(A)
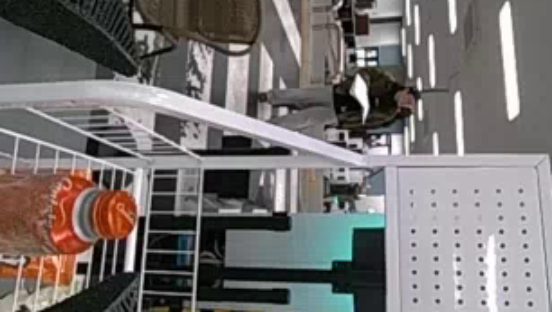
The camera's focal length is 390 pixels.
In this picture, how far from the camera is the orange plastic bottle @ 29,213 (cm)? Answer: 29.2 centimetres.
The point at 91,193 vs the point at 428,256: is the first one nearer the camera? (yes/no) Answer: Yes.
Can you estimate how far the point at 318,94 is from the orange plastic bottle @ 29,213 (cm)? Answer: 405.9 centimetres.
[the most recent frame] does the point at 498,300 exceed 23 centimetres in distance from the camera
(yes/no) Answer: Yes.
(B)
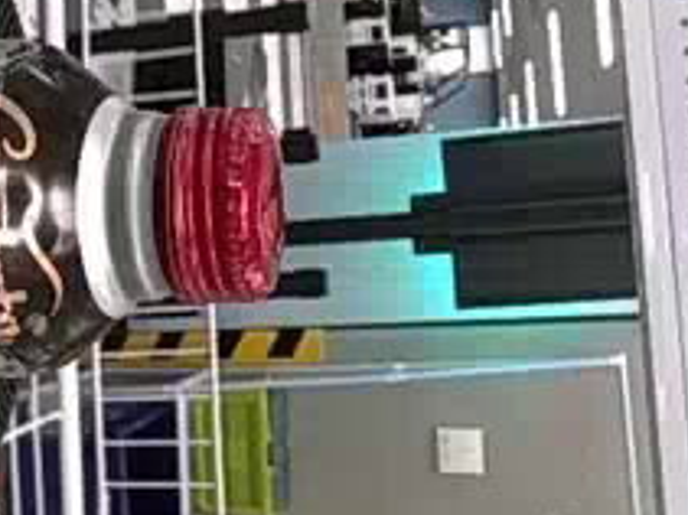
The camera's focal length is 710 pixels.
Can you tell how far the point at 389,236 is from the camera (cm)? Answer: 131.6 centimetres.
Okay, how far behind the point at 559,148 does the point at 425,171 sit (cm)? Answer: 71.7 centimetres.
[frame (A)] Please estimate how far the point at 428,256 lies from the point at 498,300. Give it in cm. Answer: 8.8 centimetres.
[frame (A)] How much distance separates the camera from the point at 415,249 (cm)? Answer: 44.8 centimetres.
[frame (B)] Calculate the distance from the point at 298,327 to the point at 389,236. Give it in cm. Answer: 84.3 centimetres.
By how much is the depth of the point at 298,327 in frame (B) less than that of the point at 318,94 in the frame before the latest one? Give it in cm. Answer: 214.6 centimetres.
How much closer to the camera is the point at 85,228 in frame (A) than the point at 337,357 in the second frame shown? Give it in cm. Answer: 178.6 centimetres.
